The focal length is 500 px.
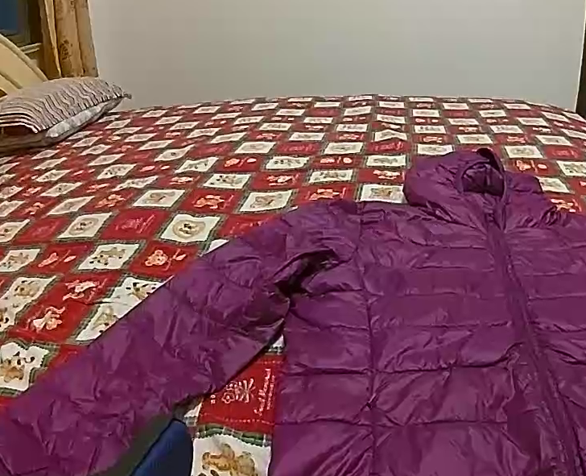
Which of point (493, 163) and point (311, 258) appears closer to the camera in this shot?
point (311, 258)

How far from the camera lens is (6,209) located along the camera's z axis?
0.895 metres

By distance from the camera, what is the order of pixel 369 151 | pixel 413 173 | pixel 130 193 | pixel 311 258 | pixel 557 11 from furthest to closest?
pixel 557 11
pixel 369 151
pixel 130 193
pixel 413 173
pixel 311 258

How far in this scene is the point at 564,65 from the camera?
2163mm

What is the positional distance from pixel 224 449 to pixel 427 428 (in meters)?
0.156

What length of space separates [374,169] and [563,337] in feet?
1.755

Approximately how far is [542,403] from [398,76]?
7.272 ft

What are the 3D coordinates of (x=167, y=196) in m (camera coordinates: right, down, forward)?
(-0.219, -0.072, 0.840)

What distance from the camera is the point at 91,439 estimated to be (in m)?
0.361

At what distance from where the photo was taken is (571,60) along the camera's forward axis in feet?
7.030

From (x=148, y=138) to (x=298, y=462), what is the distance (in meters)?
1.102

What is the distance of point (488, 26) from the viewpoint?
214.2 centimetres

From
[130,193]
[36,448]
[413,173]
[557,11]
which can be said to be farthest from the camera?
[557,11]

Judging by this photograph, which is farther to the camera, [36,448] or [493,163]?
[493,163]

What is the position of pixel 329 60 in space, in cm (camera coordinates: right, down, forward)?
(15.2, -87.0, 232.0)

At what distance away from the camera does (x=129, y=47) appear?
7.810 ft

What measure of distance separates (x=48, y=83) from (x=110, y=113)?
0.274 m

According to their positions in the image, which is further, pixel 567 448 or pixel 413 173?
pixel 413 173

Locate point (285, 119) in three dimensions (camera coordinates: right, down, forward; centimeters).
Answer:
(-2.7, -31.6, 130.8)

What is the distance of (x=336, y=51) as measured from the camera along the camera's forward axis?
2.298 metres

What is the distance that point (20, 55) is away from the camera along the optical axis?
161.4cm

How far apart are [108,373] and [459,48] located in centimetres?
228.4

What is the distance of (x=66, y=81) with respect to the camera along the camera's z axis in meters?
1.565
